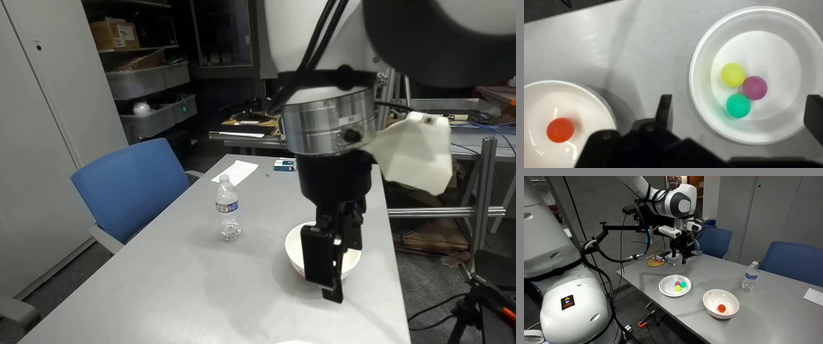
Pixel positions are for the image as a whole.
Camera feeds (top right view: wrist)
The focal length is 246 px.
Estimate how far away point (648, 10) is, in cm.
39.9
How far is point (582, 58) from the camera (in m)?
0.409
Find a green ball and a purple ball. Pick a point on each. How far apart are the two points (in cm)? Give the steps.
Green ball: at (738, 106), depth ≈ 38.4 cm
Purple ball: at (755, 87), depth ≈ 38.4 cm
Gap in the image plane ≈ 3.9 cm
Depth gap = 38.4 − 38.4 = 0.0 cm
Straight-line distance = √(gap in the image plane² + depth gap²) = √(3.9² + 0.0²) = 3.9 cm
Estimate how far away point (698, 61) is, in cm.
38.9
